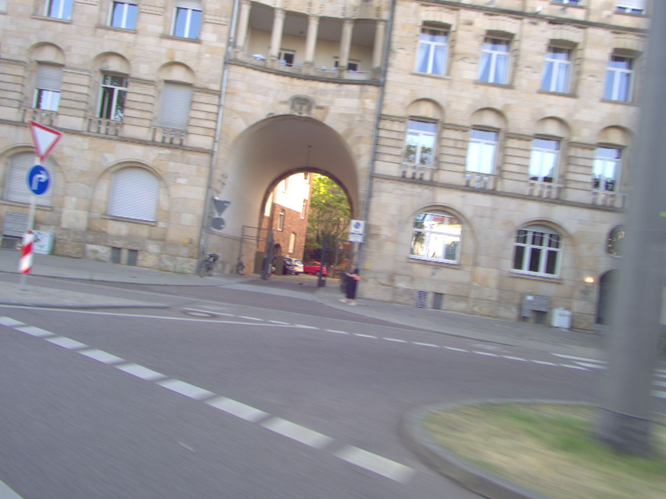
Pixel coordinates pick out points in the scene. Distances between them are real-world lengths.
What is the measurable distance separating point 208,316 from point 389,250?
37.1 ft

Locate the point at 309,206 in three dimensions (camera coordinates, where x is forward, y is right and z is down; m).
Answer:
(52.66, -2.97, -5.24)

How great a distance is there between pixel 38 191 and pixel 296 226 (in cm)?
3943

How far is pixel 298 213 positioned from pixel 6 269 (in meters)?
36.2

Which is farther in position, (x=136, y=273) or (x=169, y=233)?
(x=169, y=233)

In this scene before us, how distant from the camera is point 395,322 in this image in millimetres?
12400

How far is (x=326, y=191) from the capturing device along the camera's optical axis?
5243 cm

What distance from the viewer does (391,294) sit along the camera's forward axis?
18510 millimetres

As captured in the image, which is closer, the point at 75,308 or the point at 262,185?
the point at 75,308

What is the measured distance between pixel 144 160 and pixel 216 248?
198 inches

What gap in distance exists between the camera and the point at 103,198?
18.9 metres

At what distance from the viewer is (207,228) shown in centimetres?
1888

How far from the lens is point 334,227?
57.3 m

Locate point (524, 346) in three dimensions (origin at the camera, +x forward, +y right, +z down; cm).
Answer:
(1160, 547, 268)

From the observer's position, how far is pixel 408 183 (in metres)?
18.7

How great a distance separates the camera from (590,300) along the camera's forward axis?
60.6ft

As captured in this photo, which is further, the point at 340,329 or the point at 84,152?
the point at 84,152

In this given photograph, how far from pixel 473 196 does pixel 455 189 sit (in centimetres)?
89

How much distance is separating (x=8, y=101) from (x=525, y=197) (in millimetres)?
23680

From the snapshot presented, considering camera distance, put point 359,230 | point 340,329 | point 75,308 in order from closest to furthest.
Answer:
point 75,308 < point 340,329 < point 359,230

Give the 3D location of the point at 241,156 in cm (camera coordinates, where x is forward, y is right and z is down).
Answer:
(2188, -483, -474)

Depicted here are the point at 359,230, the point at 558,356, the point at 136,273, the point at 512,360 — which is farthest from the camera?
the point at 359,230

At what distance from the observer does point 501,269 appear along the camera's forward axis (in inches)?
738
